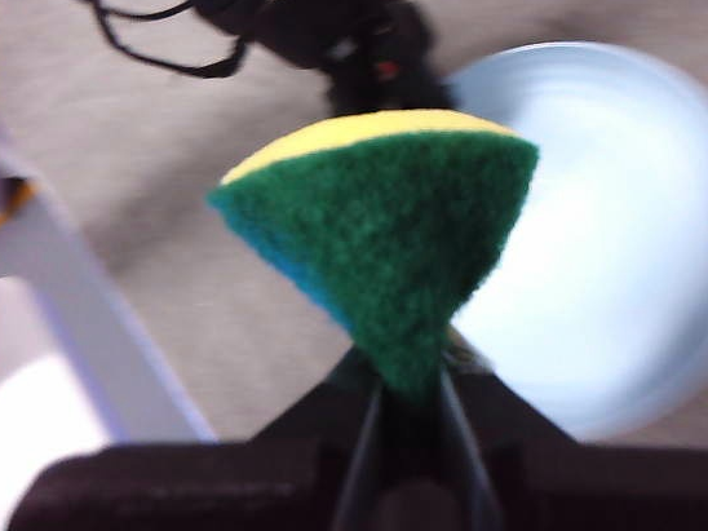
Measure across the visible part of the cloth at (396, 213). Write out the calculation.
Actual span ≈ 4.0 cm
Endpoints: (312, 298), (488, 122)
Apparent span = √((488 − 312)² + (298 − 122)²) = 249 px
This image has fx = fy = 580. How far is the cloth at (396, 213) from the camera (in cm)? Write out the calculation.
Depth = focal length × actual span ÷ apparent span = 580 × 4.0 ÷ 249 = 9.3 cm
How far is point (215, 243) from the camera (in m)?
0.402
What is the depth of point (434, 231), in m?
0.090
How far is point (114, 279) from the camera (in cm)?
40.9
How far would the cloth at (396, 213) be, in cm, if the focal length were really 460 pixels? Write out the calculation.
Depth = focal length × actual span ÷ apparent span = 460 × 4.0 ÷ 249 = 7.4 cm
